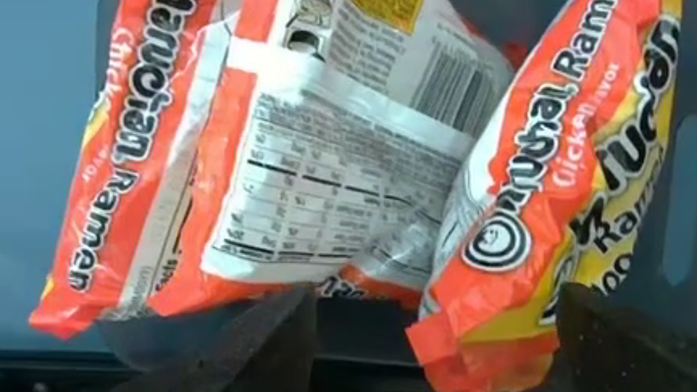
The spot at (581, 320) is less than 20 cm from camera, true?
Yes
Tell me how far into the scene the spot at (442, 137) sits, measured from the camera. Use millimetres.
153 mm
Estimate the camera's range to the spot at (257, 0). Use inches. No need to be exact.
5 in
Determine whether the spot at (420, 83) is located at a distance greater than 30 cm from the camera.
No
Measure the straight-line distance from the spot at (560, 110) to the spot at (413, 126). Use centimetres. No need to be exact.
4 cm
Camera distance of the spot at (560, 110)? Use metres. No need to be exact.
0.12 m
